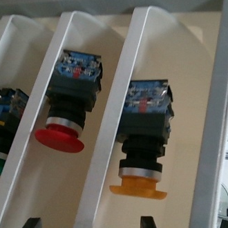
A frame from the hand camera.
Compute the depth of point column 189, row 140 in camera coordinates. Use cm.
20.6cm
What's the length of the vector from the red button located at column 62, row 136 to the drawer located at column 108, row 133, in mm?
42mm
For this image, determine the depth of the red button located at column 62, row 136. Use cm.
19.3cm
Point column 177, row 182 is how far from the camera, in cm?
19.9cm
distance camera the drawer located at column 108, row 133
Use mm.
168mm
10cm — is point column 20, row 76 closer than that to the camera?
Nope
